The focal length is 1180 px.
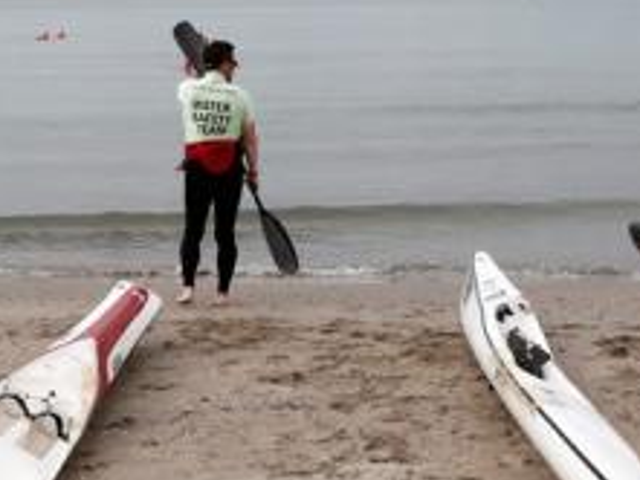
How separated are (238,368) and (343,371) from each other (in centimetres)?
52

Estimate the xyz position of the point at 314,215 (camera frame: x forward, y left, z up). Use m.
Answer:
(12.42, 0.08, 0.26)

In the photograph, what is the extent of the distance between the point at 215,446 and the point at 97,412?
2.09 ft

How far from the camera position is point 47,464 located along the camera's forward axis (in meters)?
4.21

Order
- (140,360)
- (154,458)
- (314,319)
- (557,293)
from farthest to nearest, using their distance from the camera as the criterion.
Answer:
(557,293)
(314,319)
(140,360)
(154,458)

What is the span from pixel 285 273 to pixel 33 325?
109 inches

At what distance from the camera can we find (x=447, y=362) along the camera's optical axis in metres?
6.16

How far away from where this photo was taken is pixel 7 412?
449cm

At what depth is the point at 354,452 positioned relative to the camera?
4.76m

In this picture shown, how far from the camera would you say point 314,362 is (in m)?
6.07

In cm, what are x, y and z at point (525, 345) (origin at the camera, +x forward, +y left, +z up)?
(547, -91, -47)

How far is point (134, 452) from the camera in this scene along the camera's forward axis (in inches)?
183

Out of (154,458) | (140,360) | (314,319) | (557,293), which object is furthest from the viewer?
(557,293)

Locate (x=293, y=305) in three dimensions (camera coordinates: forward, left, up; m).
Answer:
(8.24, 0.19, -0.45)

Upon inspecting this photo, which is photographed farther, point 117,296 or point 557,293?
point 557,293

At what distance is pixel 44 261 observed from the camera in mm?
10508

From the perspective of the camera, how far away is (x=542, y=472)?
15.1 feet

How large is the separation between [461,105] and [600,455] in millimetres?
19452

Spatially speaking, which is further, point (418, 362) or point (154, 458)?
point (418, 362)

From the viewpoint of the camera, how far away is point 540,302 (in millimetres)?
8634

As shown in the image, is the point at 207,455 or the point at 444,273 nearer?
the point at 207,455

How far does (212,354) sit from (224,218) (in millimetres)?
1327

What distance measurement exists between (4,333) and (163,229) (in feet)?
16.3
